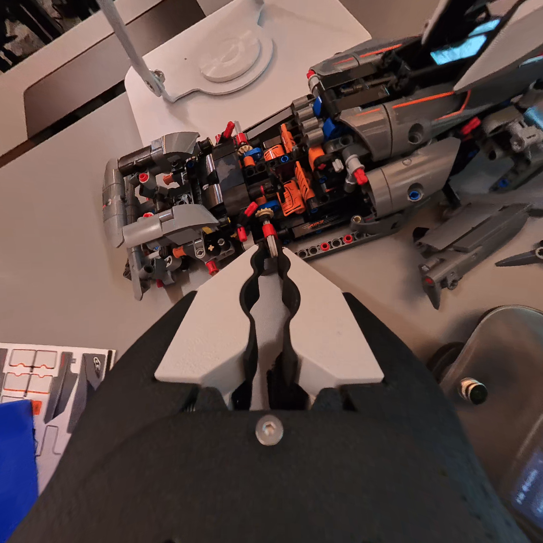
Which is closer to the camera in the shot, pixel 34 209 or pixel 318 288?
pixel 318 288

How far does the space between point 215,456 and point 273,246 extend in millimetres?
109

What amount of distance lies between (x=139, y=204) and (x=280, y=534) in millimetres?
181

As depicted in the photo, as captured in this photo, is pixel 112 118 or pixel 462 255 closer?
pixel 462 255

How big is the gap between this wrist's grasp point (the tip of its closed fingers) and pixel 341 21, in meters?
0.229

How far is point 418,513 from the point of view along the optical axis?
3.9 cm

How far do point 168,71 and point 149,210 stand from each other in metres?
0.184

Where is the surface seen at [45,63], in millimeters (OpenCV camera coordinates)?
(-305, -282, 308)

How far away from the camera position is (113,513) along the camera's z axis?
0.039m

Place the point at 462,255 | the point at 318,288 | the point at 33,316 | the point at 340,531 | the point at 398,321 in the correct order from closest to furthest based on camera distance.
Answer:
the point at 340,531 → the point at 318,288 → the point at 462,255 → the point at 398,321 → the point at 33,316

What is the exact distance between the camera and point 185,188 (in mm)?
159

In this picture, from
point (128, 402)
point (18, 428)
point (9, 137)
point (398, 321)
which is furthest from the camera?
point (9, 137)

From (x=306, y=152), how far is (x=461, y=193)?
107 mm

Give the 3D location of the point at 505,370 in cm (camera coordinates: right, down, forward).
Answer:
(11.4, 4.8, 11.1)

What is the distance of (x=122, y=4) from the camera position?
0.303 meters

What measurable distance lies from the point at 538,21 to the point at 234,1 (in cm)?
29.5

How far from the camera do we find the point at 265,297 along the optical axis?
6.48 inches

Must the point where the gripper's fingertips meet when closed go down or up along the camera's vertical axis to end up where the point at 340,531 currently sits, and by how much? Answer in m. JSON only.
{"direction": "down", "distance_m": 0.058}

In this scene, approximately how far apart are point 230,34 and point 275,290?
0.257 meters

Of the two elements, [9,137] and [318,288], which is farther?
[9,137]

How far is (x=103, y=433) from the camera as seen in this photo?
0.170ft

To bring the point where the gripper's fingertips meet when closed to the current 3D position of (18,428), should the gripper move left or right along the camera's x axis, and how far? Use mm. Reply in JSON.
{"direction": "left", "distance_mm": 187}

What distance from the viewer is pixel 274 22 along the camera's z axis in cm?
22.6

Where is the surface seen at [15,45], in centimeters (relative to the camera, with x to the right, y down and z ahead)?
(-169.6, -149.7, 150.7)

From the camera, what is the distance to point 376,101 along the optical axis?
0.113m

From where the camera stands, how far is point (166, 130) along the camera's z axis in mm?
223

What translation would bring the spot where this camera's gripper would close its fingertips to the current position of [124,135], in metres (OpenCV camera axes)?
(-0.155, -0.127, 0.088)
